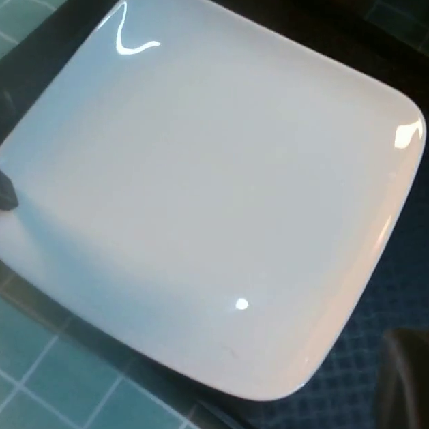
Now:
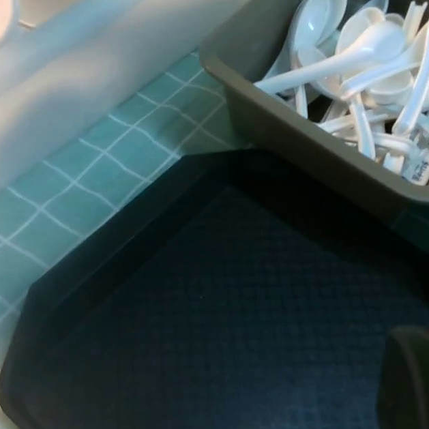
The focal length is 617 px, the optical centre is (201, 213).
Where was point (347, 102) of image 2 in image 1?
out of view
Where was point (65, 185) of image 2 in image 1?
out of view
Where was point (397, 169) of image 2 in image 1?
out of view
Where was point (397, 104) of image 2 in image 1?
out of view
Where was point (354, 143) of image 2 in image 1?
out of view
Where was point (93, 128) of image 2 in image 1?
out of view
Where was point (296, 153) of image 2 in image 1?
out of view
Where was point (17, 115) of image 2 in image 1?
out of view
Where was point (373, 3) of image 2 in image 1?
out of view
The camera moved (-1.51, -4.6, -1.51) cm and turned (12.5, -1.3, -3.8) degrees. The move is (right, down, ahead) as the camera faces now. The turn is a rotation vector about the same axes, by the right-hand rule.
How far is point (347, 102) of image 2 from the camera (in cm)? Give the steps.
In image 1: out of view, so can't triangulate
Estimated depth ~ 51.3 cm
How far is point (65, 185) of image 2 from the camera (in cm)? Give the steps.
In image 1: out of view, so can't triangulate
Estimated depth ~ 52.8 cm
